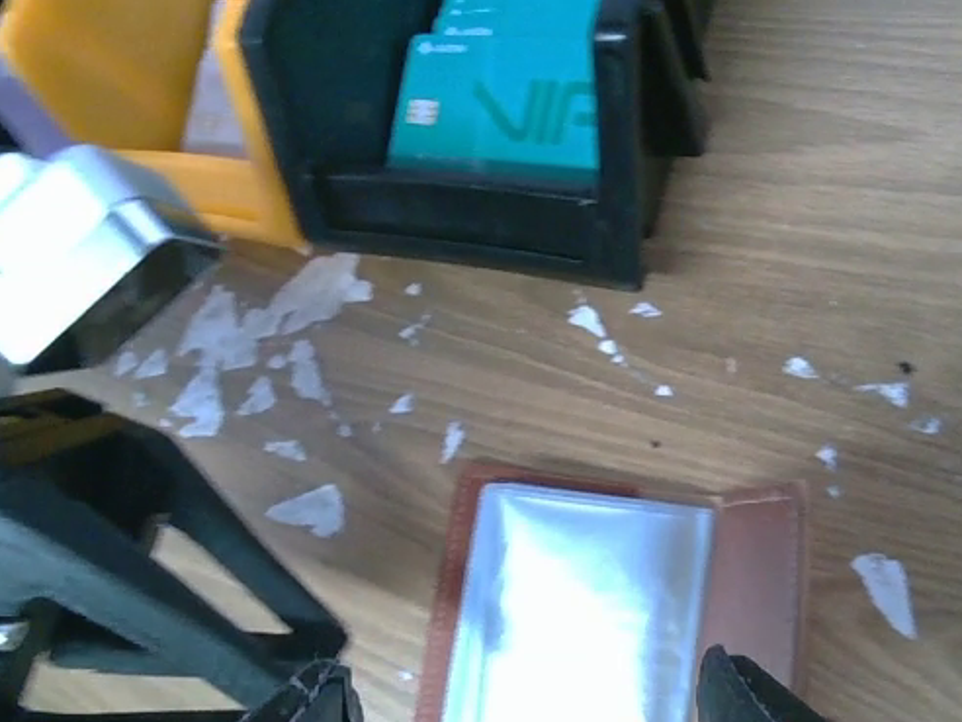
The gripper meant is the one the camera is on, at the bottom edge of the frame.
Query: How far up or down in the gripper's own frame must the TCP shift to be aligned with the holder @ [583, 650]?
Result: Down by 7.4 cm
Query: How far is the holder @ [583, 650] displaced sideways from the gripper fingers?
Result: Right by 1.5 cm
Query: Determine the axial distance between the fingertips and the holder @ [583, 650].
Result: 9.2 cm
